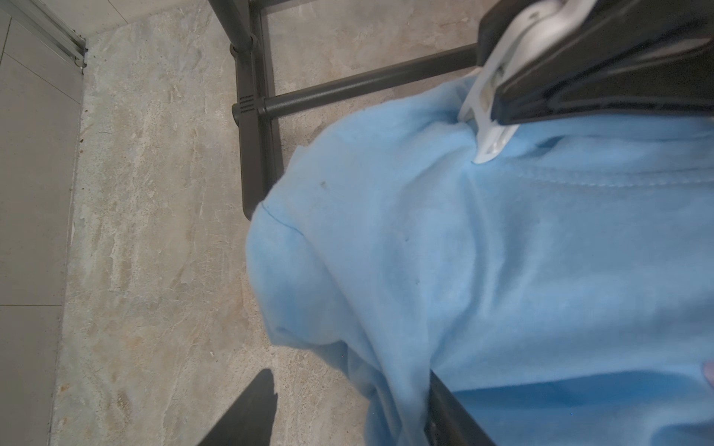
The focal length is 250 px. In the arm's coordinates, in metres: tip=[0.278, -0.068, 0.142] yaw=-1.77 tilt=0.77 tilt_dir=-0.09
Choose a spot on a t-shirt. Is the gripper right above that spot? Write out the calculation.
T-shirt: pixel (521, 273)
Spot straight below the gripper: (364, 341)
Offset right in the picture ~ 0.065 m
Offset up in the picture ~ 0.033 m
Picture right, in the arm's axes = (cos(yaw), sin(yaw)) = (cos(-1.77), sin(-1.77)) = (-0.198, -0.980)
Picture up, in the arm's axes = (-sin(yaw), cos(yaw)) = (0.980, -0.198)
Move = offset right * picture right + offset up * picture up = 0.065 * (-0.198, -0.980) + 0.033 * (0.980, -0.198) = (0.019, -0.070) m
New position = tip + move = (0.278, -0.068) + (0.019, -0.070) = (0.297, -0.138) m
Length of the move = sqrt(0.019**2 + (-0.070)**2) = 0.073 m
Lined up (within 0.02 m)? 0.073 >= 0.02, so no
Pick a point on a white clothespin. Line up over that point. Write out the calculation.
White clothespin: pixel (549, 19)
Spot straight below the gripper: (364, 341)
Offset right in the picture ~ 0.075 m
Offset up in the picture ~ 0.112 m
Picture right, in the arm's axes = (cos(yaw), sin(yaw)) = (cos(-1.77), sin(-1.77)) = (-0.198, -0.980)
Picture up, in the arm's axes = (-sin(yaw), cos(yaw)) = (0.980, -0.198)
Move = offset right * picture right + offset up * picture up = 0.075 * (-0.198, -0.980) + 0.112 * (0.980, -0.198) = (0.095, -0.096) m
New position = tip + move = (0.278, -0.068) + (0.095, -0.096) = (0.373, -0.164) m
Length of the move = sqrt(0.095**2 + (-0.096)**2) = 0.135 m
Lined up before moving (within 0.02 m)? 0.135 >= 0.02, so no
